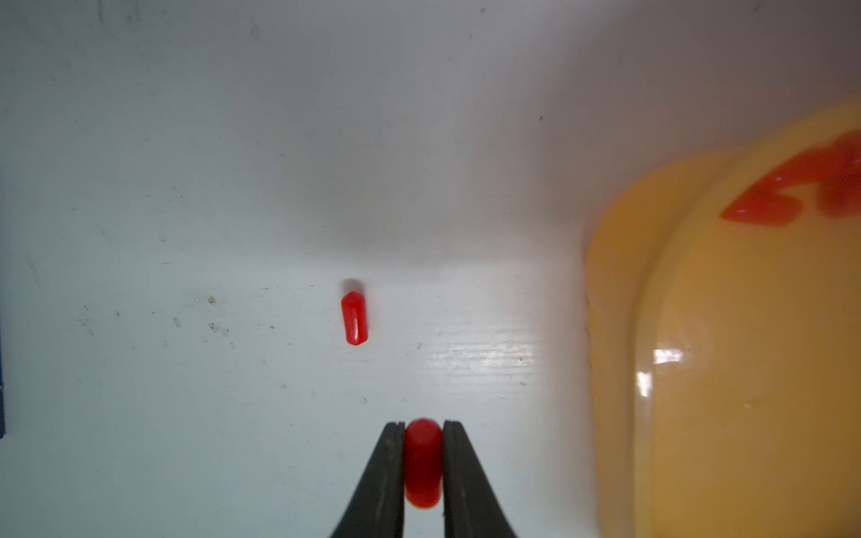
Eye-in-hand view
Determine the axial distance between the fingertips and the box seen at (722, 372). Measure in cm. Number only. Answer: 4.0
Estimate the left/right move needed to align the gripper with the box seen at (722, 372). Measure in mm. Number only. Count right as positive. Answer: +136
